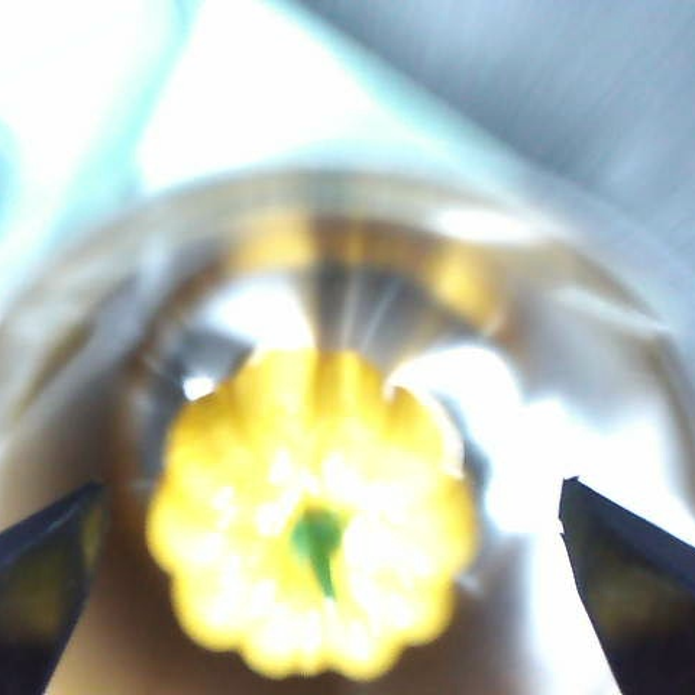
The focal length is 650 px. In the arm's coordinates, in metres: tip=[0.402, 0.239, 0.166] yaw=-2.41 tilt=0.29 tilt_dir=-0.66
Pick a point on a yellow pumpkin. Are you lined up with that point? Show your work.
Yellow pumpkin: pixel (314, 506)
Going straight down, the gripper lands at: (342, 466)
Offset right in the picture ≈ -0.007 m
Offset up in the picture ≈ -0.009 m
Picture right, in the arm's axes = (cos(yaw), sin(yaw)) = (cos(-2.41), sin(-2.41)) = (-0.744, -0.668)
Picture up, in the arm's axes = (-sin(yaw), cos(yaw)) = (0.668, -0.744)
Move = offset right × picture right + offset up × picture up = -0.007 × (-0.744, -0.668) + (-0.009) × (0.668, -0.744) = (-0.001, 0.011) m
Target = tip + move = (0.402, 0.239) + (-0.001, 0.011) = (0.401, 0.250) m
Distance to move = √((-0.001)² + 0.011²) = 0.011 m
Lined up (within 0.02 m)? 0.011 < 0.02, so yes
